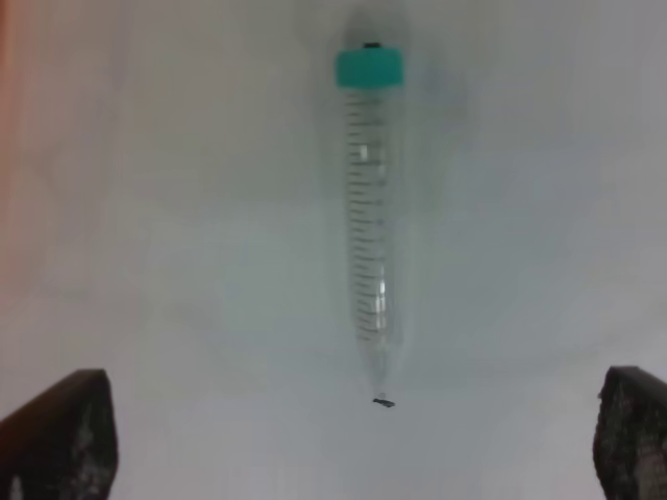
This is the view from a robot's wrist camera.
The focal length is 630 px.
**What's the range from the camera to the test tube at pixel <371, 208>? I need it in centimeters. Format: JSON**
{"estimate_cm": 22.3}

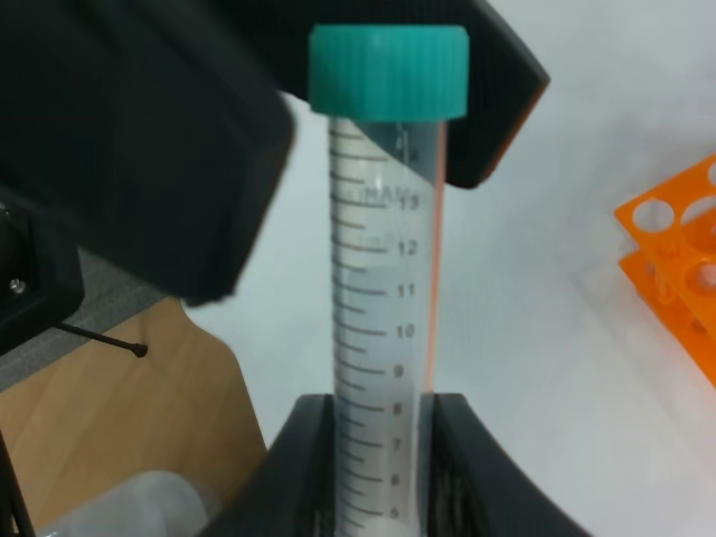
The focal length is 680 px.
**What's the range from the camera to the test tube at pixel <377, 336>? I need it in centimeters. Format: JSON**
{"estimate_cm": 9.5}

